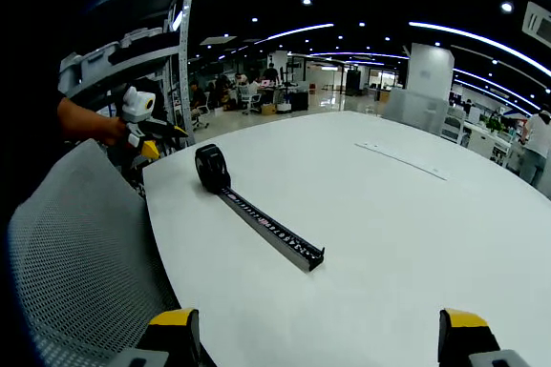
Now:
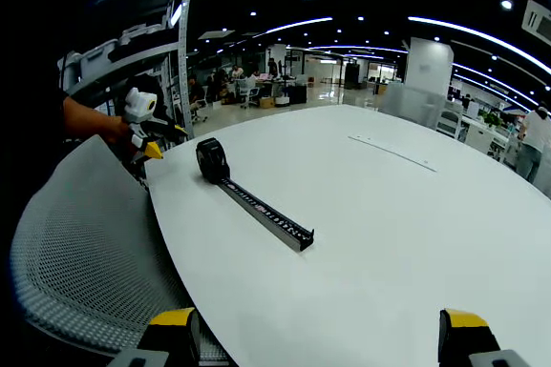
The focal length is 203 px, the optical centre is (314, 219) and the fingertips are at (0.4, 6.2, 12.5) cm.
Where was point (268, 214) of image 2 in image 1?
[273, 228]
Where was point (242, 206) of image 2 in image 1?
[243, 219]
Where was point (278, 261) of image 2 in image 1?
[285, 281]
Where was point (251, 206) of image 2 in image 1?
[254, 219]
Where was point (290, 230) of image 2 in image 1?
[298, 247]
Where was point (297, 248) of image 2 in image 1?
[305, 269]
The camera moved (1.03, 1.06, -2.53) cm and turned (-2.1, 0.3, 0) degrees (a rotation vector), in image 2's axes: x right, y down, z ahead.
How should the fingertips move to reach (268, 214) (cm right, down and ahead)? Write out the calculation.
In image 1: (273, 228)
Lens distortion: small
Corrected for the turn = (273, 228) rotated by (2.1, -0.3, 0) degrees = (272, 221)
Parallax in y = 221 - 214 = 7 px, too small to triangulate
Estimated depth ≈ 29.8 cm
Right of the camera = (x - centre x) · depth / focal length = (268 - 314) · 29.8 / 203 = -6.8 cm
Down from the camera = (y - centre y) · depth / focal length = (214 - 219) · 29.8 / 203 = -0.7 cm
From the fingertips = (right, down, depth) - fingertips = (-6.8, -0.7, 29.8) - (0.4, 6.2, 12.5) = (-7.2, -6.9, 17.3) cm
Would closing now pinch that exact spot? no
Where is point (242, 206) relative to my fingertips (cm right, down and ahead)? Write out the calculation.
In image 1: (243, 219)
Lens distortion: small
Corrected for the turn = (243, 219) rotated by (2.1, -0.3, 0) degrees = (242, 212)
Parallax in y = 212 - 206 = 6 px, too small to triangulate
Estimated depth ≈ 32.9 cm
Right of the camera ≈ -12.2 cm
Down from the camera ≈ -2.2 cm
From the fingertips = (right, down, depth) - fingertips = (-12.2, -2.2, 32.9) - (0.4, 6.2, 12.5) = (-12.6, -8.4, 20.4) cm
Would closing now pinch that exact spot? no
